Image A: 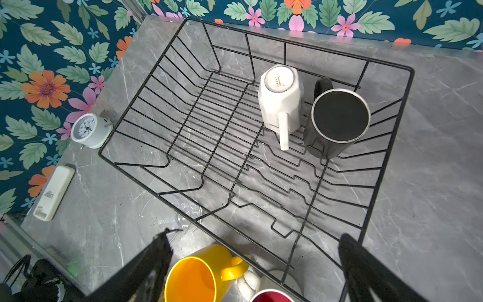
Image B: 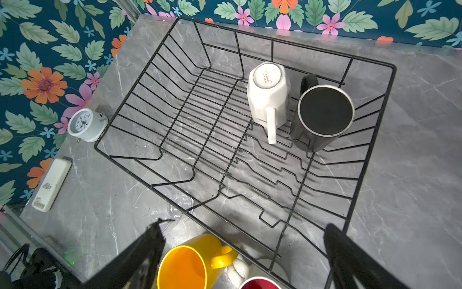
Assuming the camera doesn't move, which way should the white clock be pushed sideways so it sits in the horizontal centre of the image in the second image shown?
right

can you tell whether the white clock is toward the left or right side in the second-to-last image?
left

